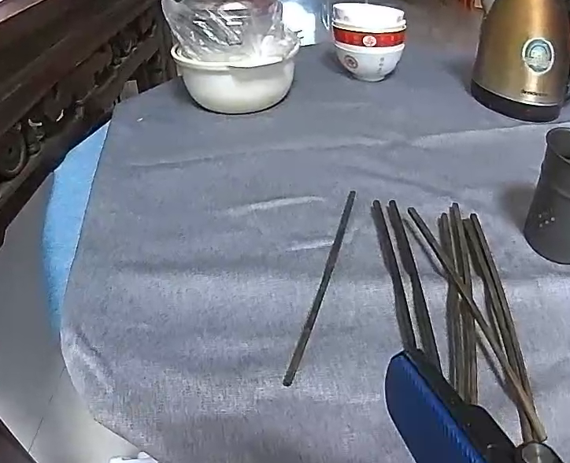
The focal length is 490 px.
Input: Looking at this photo, what's the depth of the surface at (490,27)? (Unit: centimetres)
Output: Around 61.6 centimetres
Input: Find the real distance, not the image one, between the surface at (82,83) and the surface at (183,337). (Unit: centimetres)
Output: Around 46.8 centimetres
Input: Is it the surface at (183,337) or the surface at (59,62) that's closer to the camera?
Output: The surface at (183,337)
Input: Estimate how far from the lens the surface at (190,438) is. (Unit: centimetres)
Output: Around 27.6 centimetres
Input: I need to know which of the surface at (440,231) and the surface at (411,54) is farther from the camera.
Output: The surface at (411,54)
Input: What's the depth of the surface at (82,83) in this frame? (Unit: centimetres)
Output: Around 63.7 centimetres
